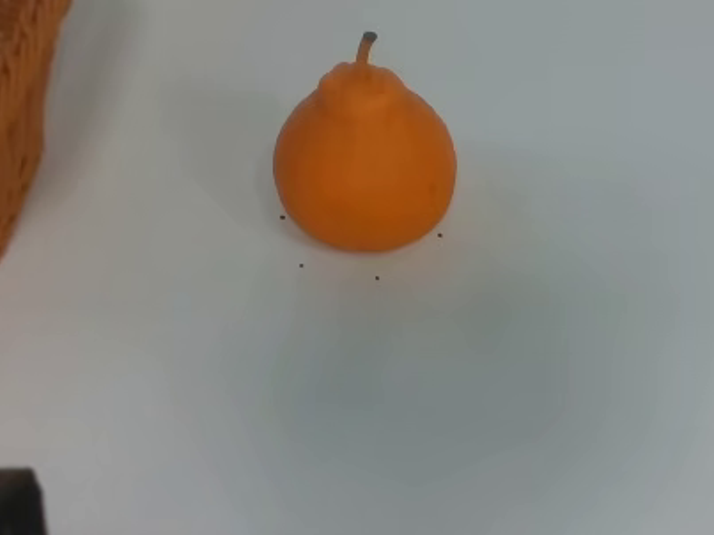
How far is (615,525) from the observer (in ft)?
1.311

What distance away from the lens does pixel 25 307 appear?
1.661 feet

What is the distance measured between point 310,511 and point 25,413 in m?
0.135

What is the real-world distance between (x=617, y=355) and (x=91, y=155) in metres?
0.295

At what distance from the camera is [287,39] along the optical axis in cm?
62.2

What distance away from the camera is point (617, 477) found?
0.412m

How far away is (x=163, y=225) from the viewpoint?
0.532 metres

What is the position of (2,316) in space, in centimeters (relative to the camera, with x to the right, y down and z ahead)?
(-16.2, 2.2, 50.4)

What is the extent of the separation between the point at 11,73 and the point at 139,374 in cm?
14.1

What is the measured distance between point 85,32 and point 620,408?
39.5cm

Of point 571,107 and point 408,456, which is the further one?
point 571,107

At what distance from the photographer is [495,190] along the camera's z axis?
0.524m

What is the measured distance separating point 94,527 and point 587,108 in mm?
317

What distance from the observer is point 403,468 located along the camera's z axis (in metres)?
0.426

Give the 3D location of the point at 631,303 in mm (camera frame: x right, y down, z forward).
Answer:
(122, 16, 468)

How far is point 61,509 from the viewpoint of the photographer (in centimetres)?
43.2

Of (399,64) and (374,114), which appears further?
(399,64)

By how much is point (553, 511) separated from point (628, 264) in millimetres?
131

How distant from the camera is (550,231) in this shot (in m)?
0.501

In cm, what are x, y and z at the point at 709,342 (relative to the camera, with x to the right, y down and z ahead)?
(15.0, 3.2, 44.9)

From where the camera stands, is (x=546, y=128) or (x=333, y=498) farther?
(x=546, y=128)
